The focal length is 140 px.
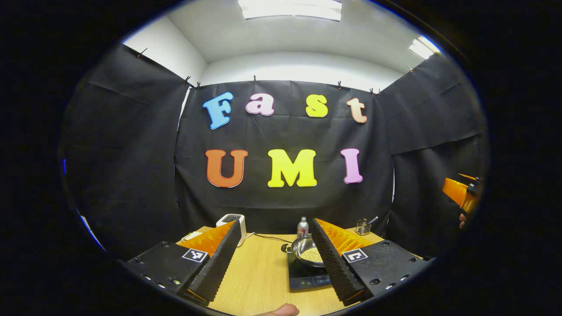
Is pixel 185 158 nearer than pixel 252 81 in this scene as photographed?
Yes

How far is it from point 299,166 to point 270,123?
42.0cm

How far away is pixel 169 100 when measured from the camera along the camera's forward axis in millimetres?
766

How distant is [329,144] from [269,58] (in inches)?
60.35

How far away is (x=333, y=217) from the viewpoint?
864 mm

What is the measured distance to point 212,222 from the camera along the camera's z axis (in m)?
0.821

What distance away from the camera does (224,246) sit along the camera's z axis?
8.4 cm

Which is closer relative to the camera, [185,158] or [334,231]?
[334,231]

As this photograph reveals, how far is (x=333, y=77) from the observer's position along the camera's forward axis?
129.0 cm

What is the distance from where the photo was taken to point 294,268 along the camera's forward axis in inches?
14.43

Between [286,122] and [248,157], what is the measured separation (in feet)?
1.319

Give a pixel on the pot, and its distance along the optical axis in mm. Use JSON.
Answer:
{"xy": [307, 254], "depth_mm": 380}

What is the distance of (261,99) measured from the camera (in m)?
1.073

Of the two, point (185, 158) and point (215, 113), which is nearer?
point (185, 158)

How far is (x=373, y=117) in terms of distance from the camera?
106.5 cm

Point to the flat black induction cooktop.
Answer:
(305, 278)

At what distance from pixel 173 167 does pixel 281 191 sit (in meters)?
0.806

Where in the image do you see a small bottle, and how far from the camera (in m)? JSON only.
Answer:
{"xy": [302, 227], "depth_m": 0.625}

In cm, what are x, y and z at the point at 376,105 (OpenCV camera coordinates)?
(99.7, -63.3, 113.3)

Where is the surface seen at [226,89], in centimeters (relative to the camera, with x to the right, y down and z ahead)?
(-47.9, -69.0, 105.6)
